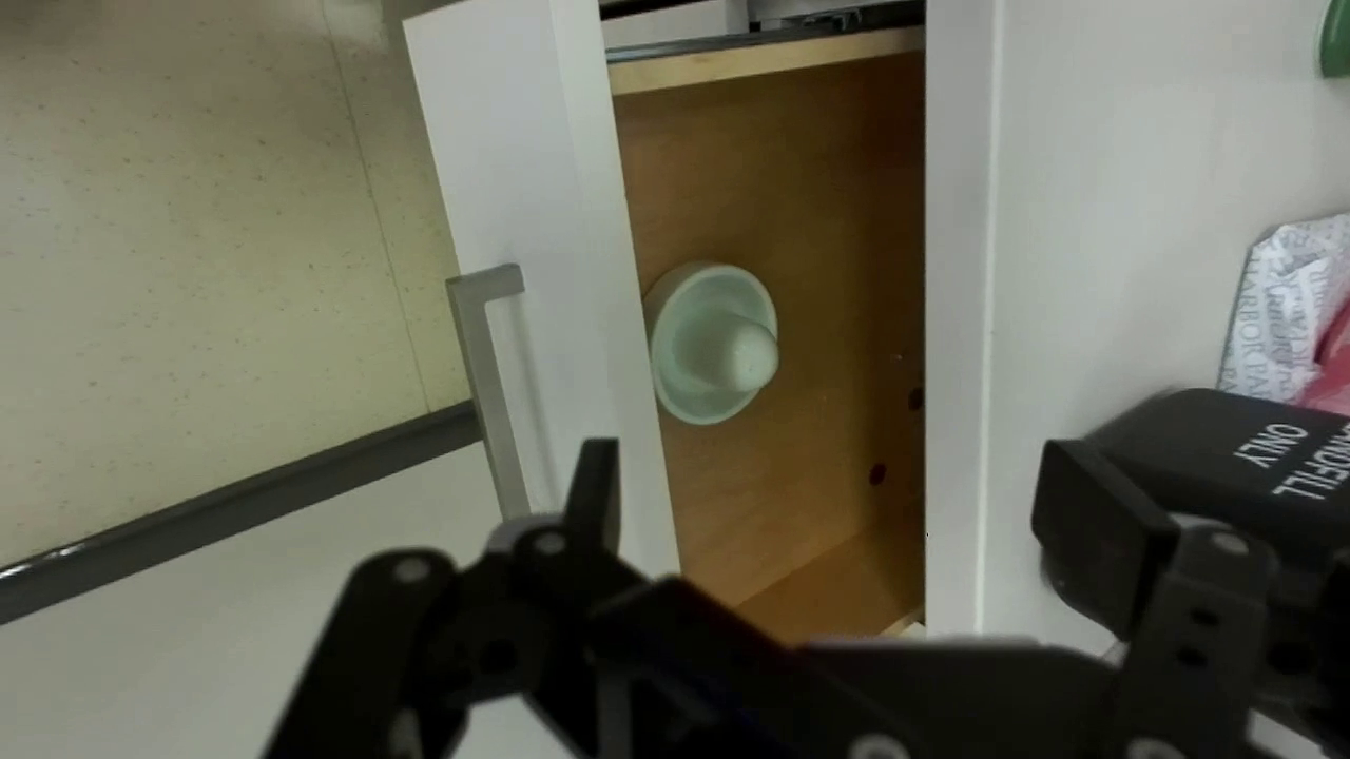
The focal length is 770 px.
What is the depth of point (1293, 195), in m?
0.607
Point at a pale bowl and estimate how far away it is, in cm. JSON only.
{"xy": [680, 349], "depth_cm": 48.3}
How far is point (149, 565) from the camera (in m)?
1.001
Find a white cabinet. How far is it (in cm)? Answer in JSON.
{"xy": [1087, 210], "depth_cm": 44.0}
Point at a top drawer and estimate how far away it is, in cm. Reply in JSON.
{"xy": [591, 315], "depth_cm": 32.7}
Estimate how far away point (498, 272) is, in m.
0.367
